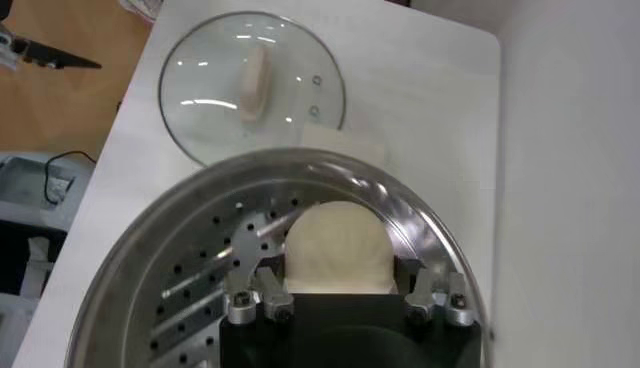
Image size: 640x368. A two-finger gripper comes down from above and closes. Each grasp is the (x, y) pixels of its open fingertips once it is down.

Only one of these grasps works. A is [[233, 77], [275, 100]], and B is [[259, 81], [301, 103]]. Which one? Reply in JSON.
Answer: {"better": "A", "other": "finger_hits_object"}

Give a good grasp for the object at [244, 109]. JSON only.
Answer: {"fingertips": [[237, 81], [273, 88]]}

